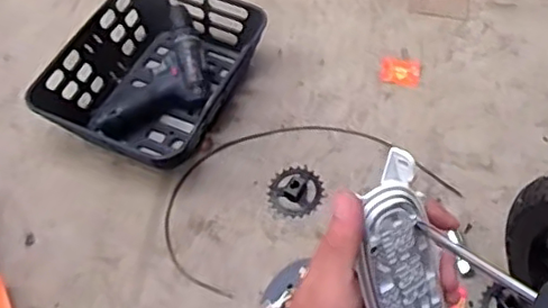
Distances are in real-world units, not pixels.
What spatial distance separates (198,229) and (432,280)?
0.655m

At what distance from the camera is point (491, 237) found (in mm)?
953

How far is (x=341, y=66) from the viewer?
113.9 centimetres

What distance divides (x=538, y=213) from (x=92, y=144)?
714 millimetres

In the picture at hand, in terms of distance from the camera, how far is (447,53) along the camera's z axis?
1.143 metres

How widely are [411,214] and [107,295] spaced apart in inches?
27.74

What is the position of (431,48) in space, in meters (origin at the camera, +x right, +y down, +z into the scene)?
(0.300, -0.199, 1.150)

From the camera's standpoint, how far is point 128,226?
1023mm

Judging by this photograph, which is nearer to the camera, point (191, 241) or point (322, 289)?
point (322, 289)

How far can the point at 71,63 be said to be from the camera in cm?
106.8

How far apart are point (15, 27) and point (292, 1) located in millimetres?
515

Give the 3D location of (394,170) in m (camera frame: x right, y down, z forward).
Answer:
(0.071, 0.009, 0.363)

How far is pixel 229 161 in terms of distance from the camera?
1.055 metres

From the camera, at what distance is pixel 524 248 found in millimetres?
758

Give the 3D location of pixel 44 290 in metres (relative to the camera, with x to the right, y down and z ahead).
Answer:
(-0.314, 0.188, 0.992)

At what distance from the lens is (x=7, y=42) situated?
125.1 cm

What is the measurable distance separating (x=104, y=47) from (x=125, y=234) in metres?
0.321

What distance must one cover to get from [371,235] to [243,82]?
81.0cm

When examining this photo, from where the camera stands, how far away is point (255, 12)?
1.071 metres
